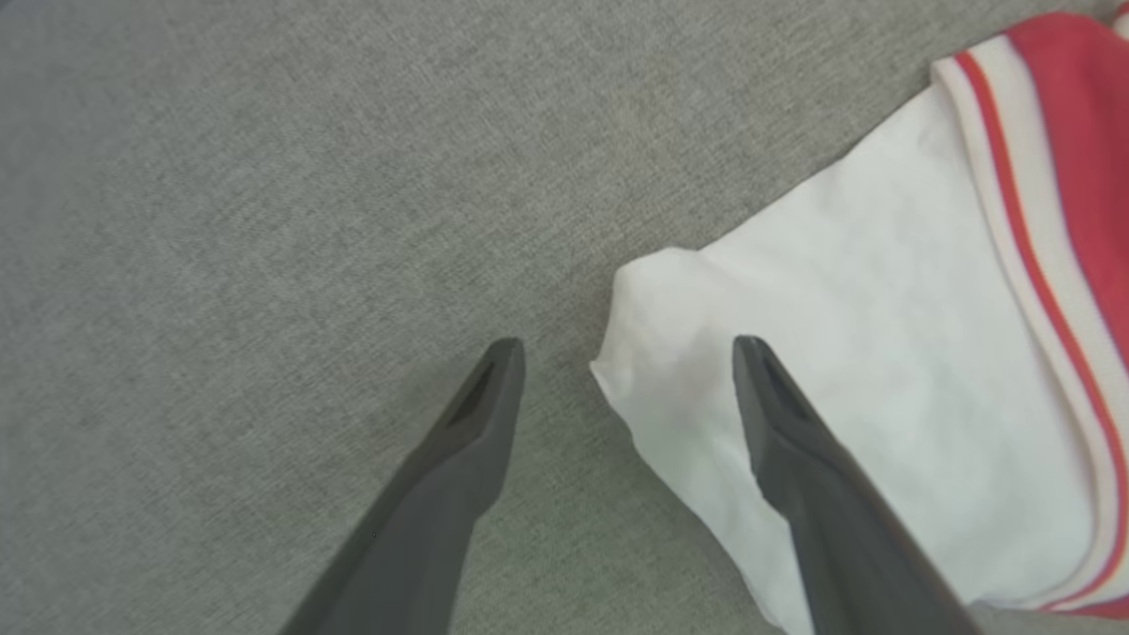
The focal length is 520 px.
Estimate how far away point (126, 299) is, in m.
0.130
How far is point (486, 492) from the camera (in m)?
0.083
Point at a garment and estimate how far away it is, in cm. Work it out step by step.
Pixel: (1011, 285)
Opposite edges: (933, 71), (987, 601)
Size in pixels = √((987 - 933)² + (601 - 71)²) = 533 px
Actual size ≈ 12.9 cm
Distance from the camera = focal length · actual size / size in pixels = 520 · 12.9 / 533 = 12.6 cm
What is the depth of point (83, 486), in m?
0.134
